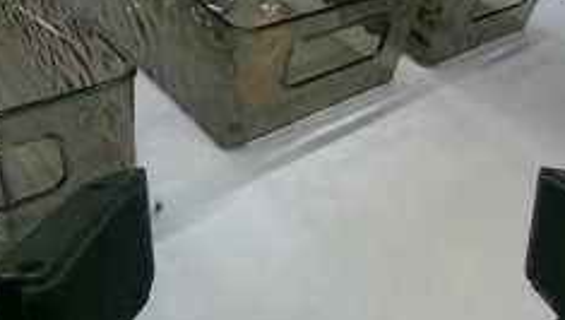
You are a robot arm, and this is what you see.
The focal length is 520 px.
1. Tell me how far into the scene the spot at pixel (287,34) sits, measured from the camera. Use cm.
Approximately 26.0 cm
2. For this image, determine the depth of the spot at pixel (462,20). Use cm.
Approximately 37.7 cm
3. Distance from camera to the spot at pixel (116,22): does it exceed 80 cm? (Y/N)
N
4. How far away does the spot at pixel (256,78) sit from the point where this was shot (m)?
Approximately 0.268 m
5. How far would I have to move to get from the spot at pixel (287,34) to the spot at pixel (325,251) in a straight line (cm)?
Approximately 10.8 cm
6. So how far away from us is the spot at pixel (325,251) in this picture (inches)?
Approximately 10.0 in
